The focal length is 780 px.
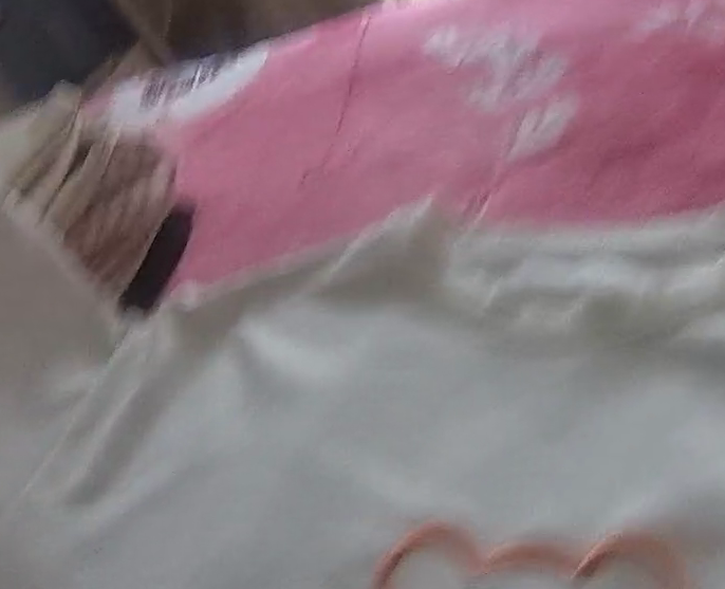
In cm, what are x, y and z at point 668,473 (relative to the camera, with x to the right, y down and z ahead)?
(10.0, 5.6, 23.7)

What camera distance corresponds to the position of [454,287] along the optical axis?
347 mm

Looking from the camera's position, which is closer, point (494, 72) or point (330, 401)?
point (330, 401)

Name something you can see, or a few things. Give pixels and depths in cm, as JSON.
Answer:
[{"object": "neckline", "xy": [598, 283], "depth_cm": 31.3}, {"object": "pink bedspread", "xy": [491, 61], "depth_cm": 48.3}, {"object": "cream T-shirt", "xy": [598, 429], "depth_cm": 26.2}]

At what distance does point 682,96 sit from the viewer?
0.381m

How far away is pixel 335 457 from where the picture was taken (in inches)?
12.03

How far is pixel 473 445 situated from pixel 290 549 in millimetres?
79

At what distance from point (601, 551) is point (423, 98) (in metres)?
0.332

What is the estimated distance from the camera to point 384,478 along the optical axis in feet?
0.945

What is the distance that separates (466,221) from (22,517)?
26.2 cm

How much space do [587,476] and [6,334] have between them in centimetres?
28.9

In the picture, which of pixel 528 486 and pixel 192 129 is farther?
pixel 192 129

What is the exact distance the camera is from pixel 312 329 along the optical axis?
0.369 meters

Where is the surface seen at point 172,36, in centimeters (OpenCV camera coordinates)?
(-40.0, -56.0, 158.3)

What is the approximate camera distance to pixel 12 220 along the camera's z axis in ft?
1.249

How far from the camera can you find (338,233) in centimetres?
42.5

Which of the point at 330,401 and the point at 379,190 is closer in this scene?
the point at 330,401

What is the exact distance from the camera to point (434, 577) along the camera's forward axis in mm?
246
